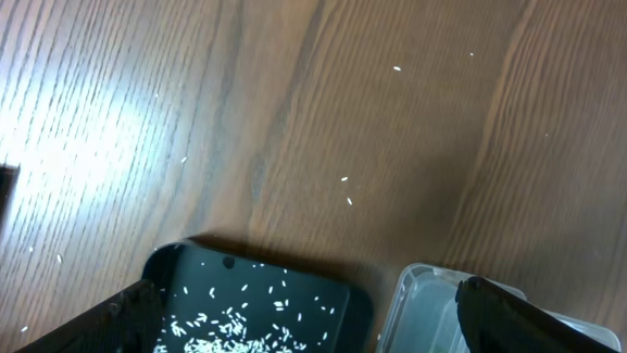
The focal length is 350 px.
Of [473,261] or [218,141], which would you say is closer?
[218,141]

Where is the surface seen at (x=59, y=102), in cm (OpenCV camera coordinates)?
(-20.4, -5.9, 27.6)

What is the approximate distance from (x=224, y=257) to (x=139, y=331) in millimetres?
226

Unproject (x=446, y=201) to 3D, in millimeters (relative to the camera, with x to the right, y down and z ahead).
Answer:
(128, 24, 343)

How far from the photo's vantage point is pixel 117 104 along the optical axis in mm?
284

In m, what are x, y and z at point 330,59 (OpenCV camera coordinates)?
(0.015, -0.104, 0.313)

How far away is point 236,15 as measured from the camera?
296 mm

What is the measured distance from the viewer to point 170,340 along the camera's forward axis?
0.30 m

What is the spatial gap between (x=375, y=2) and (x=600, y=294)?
38.9cm

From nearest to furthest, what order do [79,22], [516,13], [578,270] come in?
[79,22], [516,13], [578,270]

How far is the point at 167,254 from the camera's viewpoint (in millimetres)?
296

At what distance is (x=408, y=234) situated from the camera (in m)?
0.34

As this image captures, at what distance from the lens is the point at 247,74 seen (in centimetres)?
30.1

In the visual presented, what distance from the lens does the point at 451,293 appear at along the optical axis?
0.28 metres

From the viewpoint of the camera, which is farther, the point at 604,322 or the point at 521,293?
the point at 604,322

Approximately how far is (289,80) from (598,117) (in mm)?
323

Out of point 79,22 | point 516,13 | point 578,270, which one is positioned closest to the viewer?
point 79,22

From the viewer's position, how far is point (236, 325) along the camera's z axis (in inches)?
12.31

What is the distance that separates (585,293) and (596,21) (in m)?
0.28

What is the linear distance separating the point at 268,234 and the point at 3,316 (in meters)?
0.22

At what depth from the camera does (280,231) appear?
317 millimetres

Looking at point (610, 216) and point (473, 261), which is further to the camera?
point (610, 216)

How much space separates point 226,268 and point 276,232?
0.174 feet
